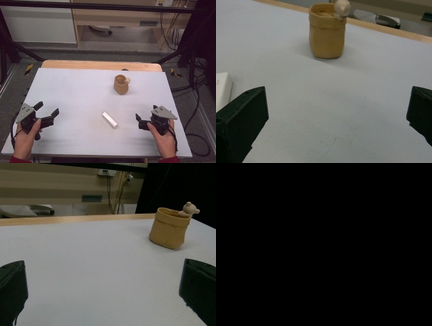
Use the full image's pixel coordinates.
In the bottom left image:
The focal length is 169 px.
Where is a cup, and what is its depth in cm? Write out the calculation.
Pixel: (169, 228)
Edge pixels: (155, 213), (186, 229)
Apparent span = sqrt((186 - 155)^2 + (229 - 213)^2) = 35 px
Real span ≈ 7.7 cm
Depth = focal length * real span / apparent span = 169 * 7.7 / 35 = 37.2 cm
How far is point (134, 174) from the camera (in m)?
1.633
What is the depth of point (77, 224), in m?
0.458
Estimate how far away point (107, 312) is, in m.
0.227
